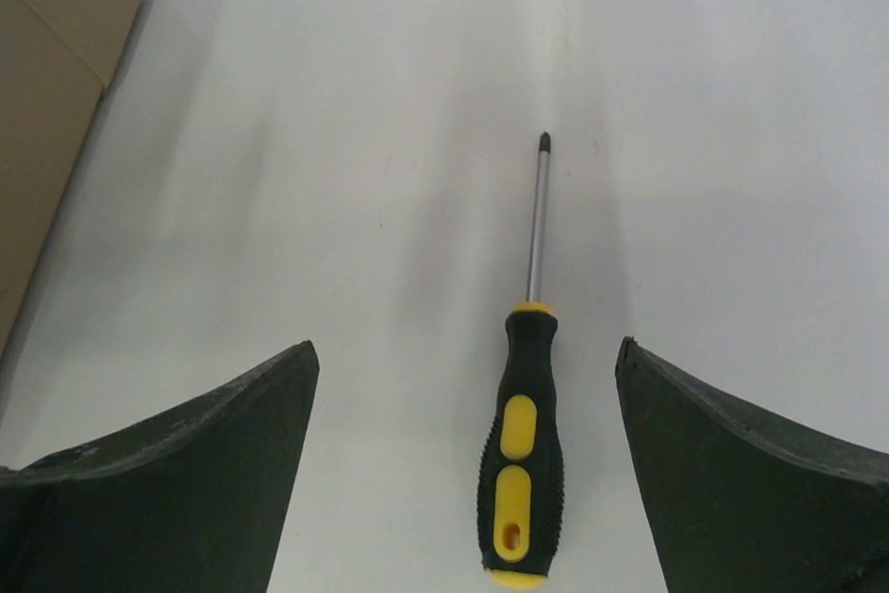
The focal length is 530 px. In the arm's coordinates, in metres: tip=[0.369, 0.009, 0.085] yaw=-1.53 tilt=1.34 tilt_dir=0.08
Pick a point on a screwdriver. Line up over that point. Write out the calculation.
Screwdriver: at (522, 466)
Where the gripper would land: (492, 416)
Offset right in the picture ≈ 0.013 m
Offset up in the picture ≈ -0.024 m
Picture right, in the arm's axes = (cos(yaw), sin(yaw)) = (cos(-1.53), sin(-1.53)) = (0.041, -0.999)
Picture up, in the arm's axes = (-sin(yaw), cos(yaw)) = (0.999, 0.041)
Move = offset right · picture right + offset up · picture up = 0.013 · (0.041, -0.999) + (-0.024) · (0.999, 0.041) = (-0.023, -0.014) m
Goal = tip + move = (0.369, 0.009) + (-0.023, -0.014) = (0.346, -0.005) m
Distance to move = √((-0.023)² + (-0.014)²) = 0.027 m
Lined up before the move (within 0.02 m)? 0.027 ≥ 0.02, so no
